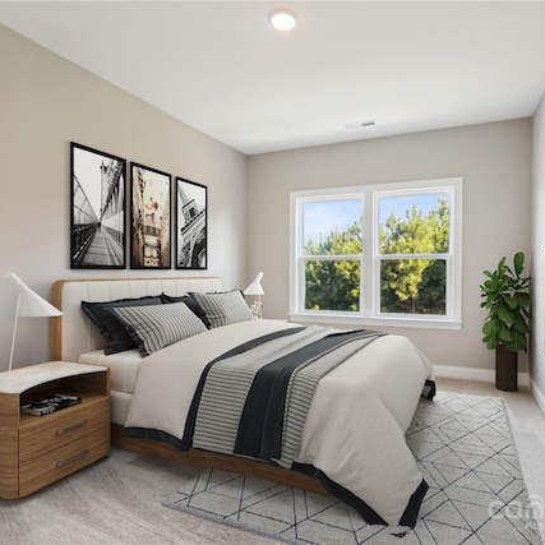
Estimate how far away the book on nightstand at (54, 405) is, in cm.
229.3
